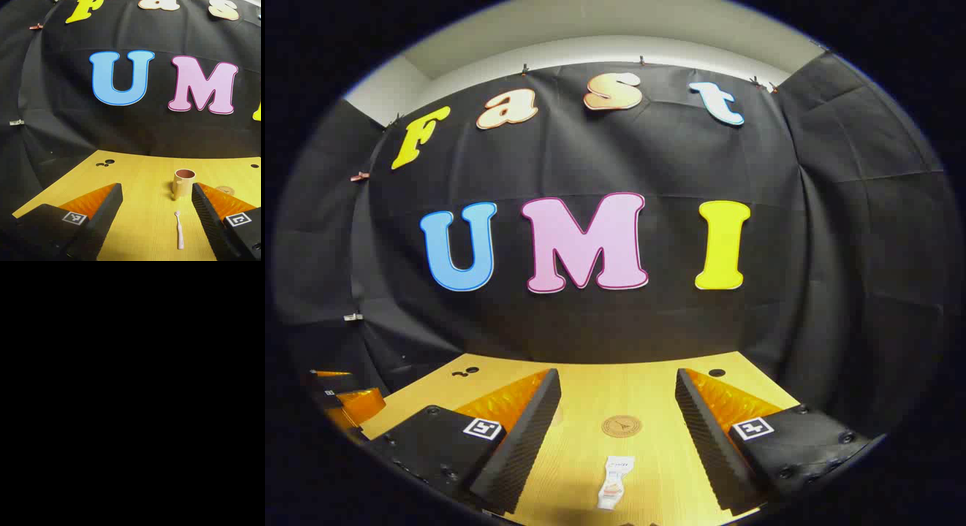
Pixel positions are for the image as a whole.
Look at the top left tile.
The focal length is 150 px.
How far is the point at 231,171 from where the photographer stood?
0.562m

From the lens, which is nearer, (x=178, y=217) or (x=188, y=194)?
(x=178, y=217)

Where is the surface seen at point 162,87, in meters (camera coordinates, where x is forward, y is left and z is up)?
(0.645, -0.146, 0.235)

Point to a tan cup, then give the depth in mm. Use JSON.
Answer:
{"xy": [183, 182], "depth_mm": 418}

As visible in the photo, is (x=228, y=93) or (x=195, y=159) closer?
(x=228, y=93)

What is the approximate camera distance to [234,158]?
69.7 centimetres

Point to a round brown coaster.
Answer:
[226,190]

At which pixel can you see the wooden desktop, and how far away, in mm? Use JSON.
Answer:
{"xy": [141, 226], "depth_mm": 313}

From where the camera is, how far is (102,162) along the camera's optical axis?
72.2 centimetres

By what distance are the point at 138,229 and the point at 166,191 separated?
0.745ft

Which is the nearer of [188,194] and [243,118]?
[188,194]

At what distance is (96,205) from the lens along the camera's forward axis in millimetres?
106

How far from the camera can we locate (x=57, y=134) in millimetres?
782

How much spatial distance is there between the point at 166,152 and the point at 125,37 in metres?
0.744

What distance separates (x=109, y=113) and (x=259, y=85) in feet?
2.809

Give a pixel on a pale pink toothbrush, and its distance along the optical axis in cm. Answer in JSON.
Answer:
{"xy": [179, 230], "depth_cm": 27.9}

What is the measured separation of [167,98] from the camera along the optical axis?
2.169 ft

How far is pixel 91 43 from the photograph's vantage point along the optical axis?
2.016 feet

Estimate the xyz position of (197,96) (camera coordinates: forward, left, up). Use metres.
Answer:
(0.617, -0.320, 0.188)

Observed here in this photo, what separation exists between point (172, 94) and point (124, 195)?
54.4 cm

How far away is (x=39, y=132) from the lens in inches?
27.94
